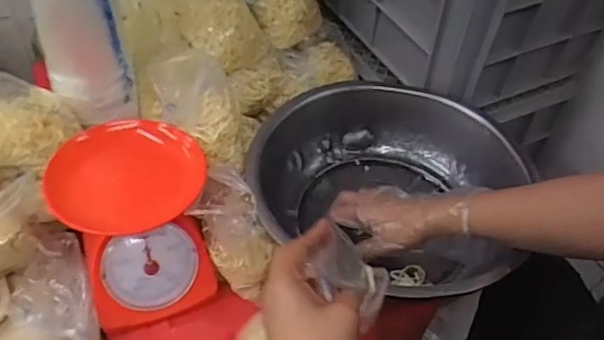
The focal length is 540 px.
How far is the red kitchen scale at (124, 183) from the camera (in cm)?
62.4
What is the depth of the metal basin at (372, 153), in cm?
72.6
